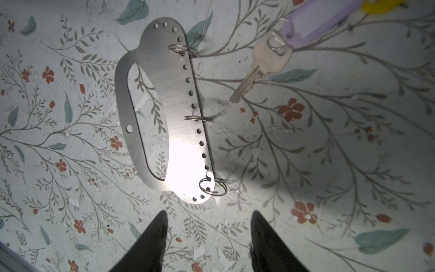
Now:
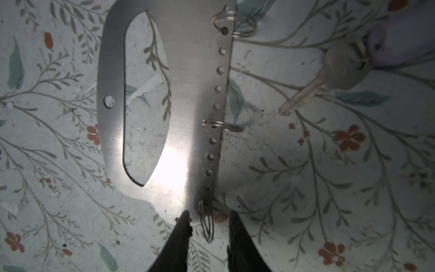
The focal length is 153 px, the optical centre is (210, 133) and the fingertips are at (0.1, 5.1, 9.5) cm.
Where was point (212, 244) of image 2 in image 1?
[204, 214]
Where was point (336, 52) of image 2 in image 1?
[259, 47]
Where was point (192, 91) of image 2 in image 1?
[175, 101]
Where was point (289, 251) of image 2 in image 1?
[266, 213]
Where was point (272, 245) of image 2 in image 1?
[251, 210]
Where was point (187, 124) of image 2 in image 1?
[179, 125]
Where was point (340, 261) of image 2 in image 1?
[313, 218]
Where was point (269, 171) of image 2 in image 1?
[234, 148]
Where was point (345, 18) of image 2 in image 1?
[262, 21]
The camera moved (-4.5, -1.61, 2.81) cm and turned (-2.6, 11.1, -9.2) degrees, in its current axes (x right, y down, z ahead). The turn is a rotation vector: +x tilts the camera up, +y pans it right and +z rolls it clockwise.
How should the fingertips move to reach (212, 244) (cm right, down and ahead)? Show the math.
Same point in image 1: (204, 214)
Lens distortion: small
Without the rotation = (204, 214) rotated by (2.6, -11.1, 9.2) degrees = (162, 204)
Shift in x = 162 - 212 = -50 px
Pixels from centre = 162 - 210 = -48 px
Depth = (focal length · move right - pixels from centre · move ahead) / shift = (153 · (-4.5) - (-48) · 2.81) / (-50) = (-688.5 - (-134.88)) / (-50) = -553.62 / (-50) = 11.1 cm
Right of the camera ≈ 0.1 cm
Down from the camera ≈ 7.6 cm
From the fingertips = (right, down, depth) - fingertips = (0.1, 7.6, 11.1) - (0.1, 5.1, 9.5) = (0.0, 2.5, 1.6) cm
Between the fingers? no
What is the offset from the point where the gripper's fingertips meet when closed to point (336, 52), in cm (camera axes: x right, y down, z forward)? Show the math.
Same point in image 1: (259, 47)
Lens distortion: small
Without the rotation = (259, 47) rotated by (2.6, -11.1, 9.2) degrees = (242, 49)
Shift in x = 242 - 336 = -94 px
Pixels from centre = 242 - 210 = 32 px
Depth = (focal length · move right - pixels from centre · move ahead) / shift = (153 · (-4.5) - 32 · 2.81) / (-94) = (-688.5 - 89.92) / (-94) = -778.42 / (-94) = 8.3 cm
Right of the camera ≈ 6.9 cm
Down from the camera ≈ -4.1 cm
From the fingertips = (right, down, depth) - fingertips = (6.9, -4.1, 8.3) - (0.1, 5.1, 9.5) = (6.8, -9.2, -1.2) cm
Between the fingers? no
